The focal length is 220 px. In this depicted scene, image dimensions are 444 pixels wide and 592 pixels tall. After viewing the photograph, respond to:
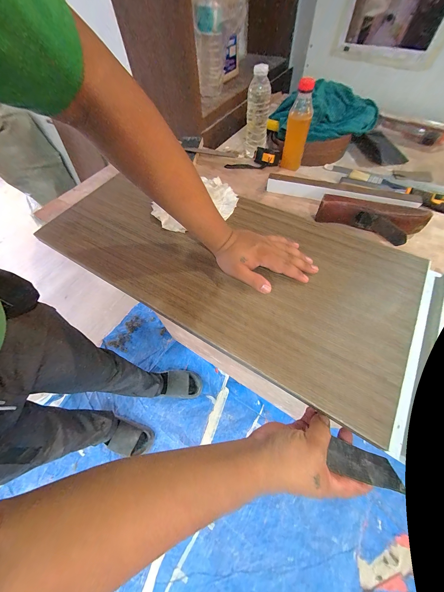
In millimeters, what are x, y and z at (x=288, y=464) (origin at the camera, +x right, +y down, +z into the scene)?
(70, 178, 230)

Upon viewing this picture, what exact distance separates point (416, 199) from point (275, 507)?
1052 mm

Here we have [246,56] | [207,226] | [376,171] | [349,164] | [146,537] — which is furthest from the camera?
[246,56]

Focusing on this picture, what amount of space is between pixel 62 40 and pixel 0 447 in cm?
58.6

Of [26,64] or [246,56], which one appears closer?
[26,64]

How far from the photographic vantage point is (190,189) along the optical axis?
0.972 feet

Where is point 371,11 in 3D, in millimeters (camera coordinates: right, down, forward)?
(443, -841, 643)

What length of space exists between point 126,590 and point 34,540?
3.193 feet

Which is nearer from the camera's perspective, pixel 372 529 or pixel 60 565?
pixel 60 565

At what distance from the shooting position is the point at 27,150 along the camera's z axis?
4.092ft

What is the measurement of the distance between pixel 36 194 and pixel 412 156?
193.1 cm

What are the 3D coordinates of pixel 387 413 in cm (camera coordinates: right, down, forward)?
(20.1, 14.3, 26.5)

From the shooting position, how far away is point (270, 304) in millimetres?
352

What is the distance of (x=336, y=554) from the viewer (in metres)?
0.754

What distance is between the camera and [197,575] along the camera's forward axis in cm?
72.9

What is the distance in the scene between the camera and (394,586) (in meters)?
0.703

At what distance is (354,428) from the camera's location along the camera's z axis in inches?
10.29

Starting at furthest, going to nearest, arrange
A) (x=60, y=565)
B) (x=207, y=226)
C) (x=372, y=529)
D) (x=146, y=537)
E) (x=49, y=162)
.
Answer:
(x=49, y=162) > (x=372, y=529) > (x=207, y=226) > (x=146, y=537) > (x=60, y=565)

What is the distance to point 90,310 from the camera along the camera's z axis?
53.43 inches

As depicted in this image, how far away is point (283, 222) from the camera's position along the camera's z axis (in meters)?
0.446

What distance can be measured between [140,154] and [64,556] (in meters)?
0.368

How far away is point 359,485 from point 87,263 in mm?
526

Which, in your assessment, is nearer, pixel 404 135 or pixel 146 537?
pixel 146 537
